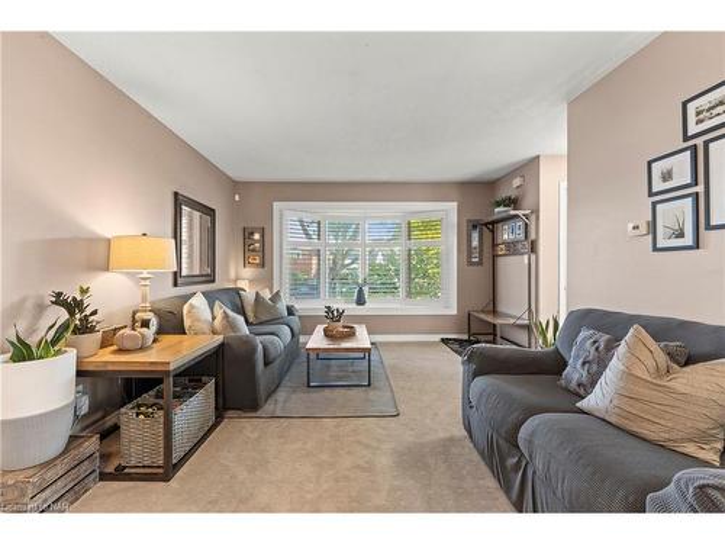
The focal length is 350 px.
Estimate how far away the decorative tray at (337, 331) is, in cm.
362.8
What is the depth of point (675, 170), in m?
1.93
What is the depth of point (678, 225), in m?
1.93
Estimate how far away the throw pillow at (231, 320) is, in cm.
296.3
